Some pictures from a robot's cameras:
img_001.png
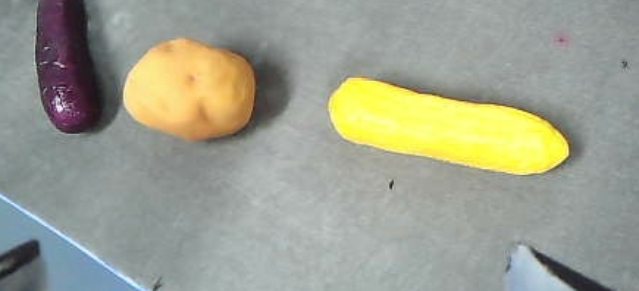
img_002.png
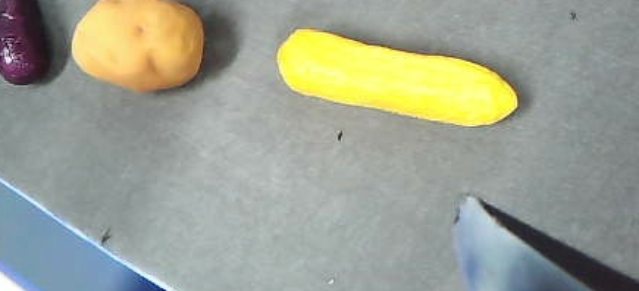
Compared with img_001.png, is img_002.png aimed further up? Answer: no
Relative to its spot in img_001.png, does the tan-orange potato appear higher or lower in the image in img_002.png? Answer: higher
